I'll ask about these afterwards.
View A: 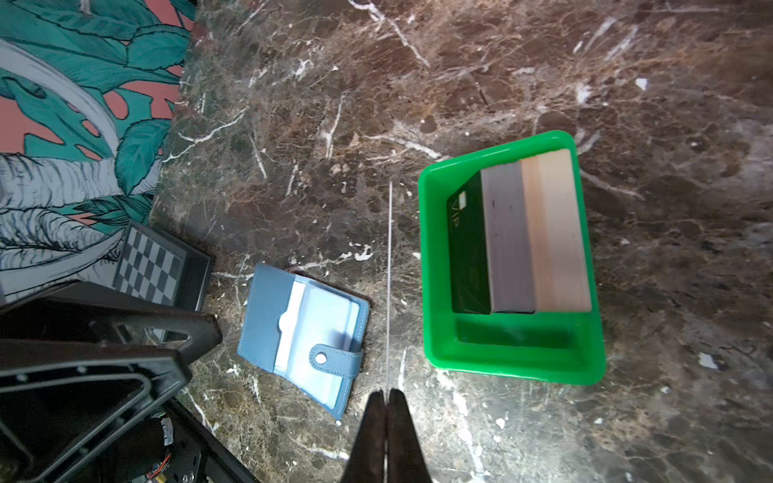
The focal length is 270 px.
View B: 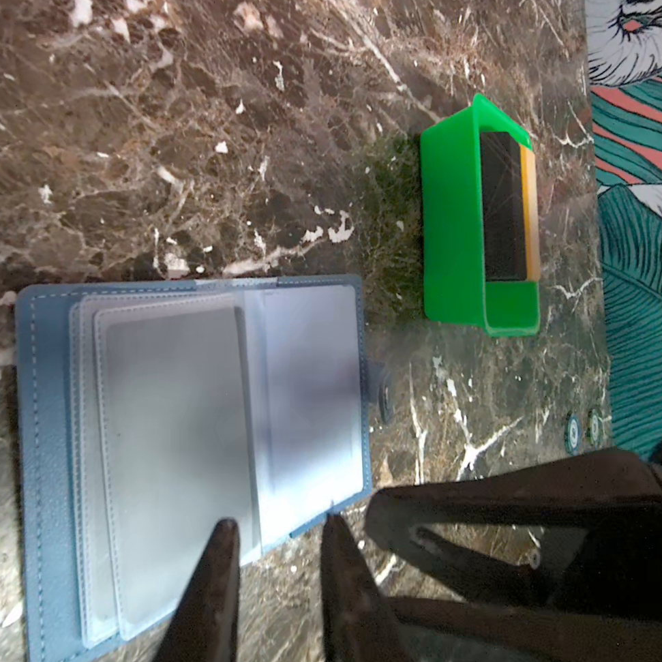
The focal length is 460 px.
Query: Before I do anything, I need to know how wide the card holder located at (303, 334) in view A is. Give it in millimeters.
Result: 103 millimeters
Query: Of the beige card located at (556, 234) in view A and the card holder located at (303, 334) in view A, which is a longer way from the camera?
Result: the card holder
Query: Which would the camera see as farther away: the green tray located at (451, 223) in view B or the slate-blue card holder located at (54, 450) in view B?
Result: the green tray
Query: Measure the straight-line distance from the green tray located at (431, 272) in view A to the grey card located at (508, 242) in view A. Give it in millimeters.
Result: 53 millimeters
